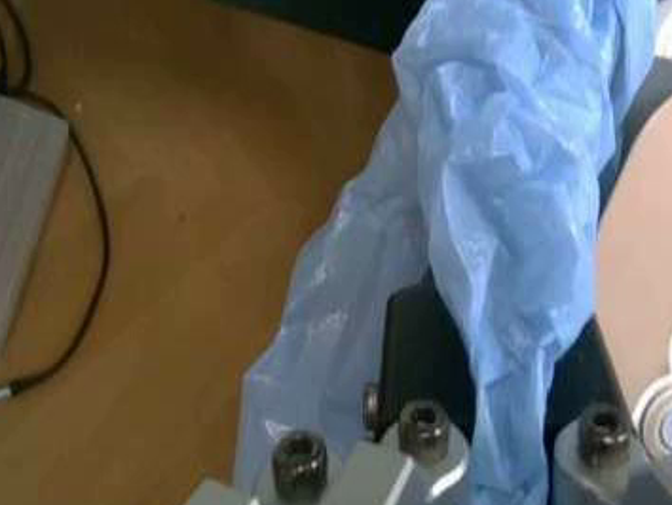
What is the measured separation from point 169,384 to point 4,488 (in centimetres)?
20.7

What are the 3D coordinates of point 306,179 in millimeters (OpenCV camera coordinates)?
(-45, -93, 1072)

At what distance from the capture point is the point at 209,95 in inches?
42.00

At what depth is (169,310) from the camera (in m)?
0.923

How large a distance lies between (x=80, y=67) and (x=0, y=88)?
0.357 feet

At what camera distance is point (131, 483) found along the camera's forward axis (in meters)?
0.831

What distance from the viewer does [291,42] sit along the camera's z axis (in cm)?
115.8

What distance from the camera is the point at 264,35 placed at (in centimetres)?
114.5

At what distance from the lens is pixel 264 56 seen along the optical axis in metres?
1.132

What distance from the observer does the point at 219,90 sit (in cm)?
107.6

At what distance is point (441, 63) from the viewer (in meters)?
0.109

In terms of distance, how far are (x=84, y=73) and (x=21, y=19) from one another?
104mm

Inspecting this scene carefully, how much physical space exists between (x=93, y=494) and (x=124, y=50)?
523 millimetres

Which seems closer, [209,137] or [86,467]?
[86,467]

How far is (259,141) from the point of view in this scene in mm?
1067

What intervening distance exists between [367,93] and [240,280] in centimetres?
38.8

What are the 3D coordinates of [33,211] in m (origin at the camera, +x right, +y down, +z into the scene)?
(-0.391, -0.039, 0.872)

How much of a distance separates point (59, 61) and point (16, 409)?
0.403 m

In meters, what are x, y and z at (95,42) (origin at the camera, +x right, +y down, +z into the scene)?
(-0.369, -0.246, 1.033)
